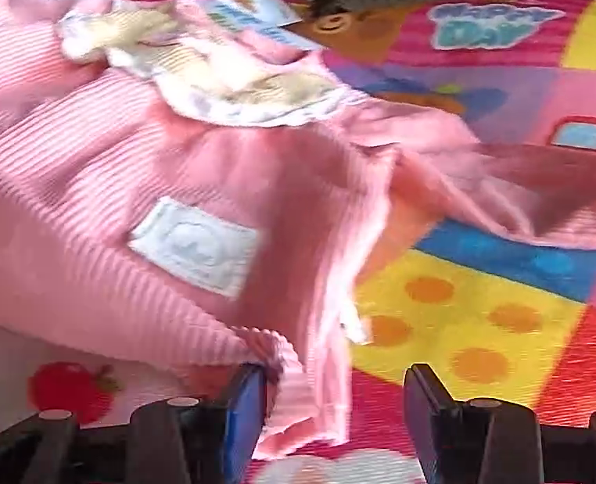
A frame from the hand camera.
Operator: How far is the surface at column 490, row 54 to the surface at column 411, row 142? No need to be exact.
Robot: 209mm
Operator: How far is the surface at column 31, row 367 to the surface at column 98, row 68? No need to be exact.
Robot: 231mm
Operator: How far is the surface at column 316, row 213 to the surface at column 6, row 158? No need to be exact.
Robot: 141mm
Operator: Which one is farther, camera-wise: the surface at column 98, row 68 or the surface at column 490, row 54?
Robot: the surface at column 490, row 54
